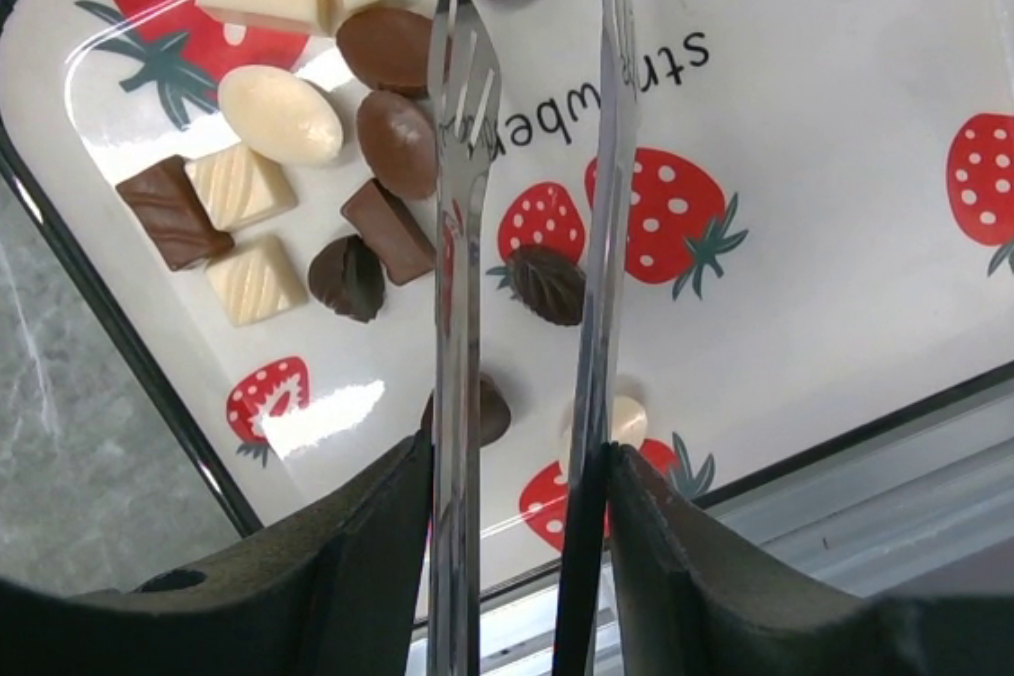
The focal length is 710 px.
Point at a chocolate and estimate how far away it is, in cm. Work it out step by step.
Position in the image: (160, 195)
Edges: (147, 233), (199, 201)
Span in the image = √((199 - 147)² + (233 - 201)²) = 61 px
Real span ≈ 2.1 cm
Distance from the camera = focal length × real span / span in the image = 710 × 2.1 / 61 = 24.4 cm
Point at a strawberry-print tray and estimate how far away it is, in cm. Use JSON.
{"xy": [876, 232], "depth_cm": 26.9}
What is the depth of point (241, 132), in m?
0.22
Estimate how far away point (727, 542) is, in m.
0.09
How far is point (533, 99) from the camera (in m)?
0.24
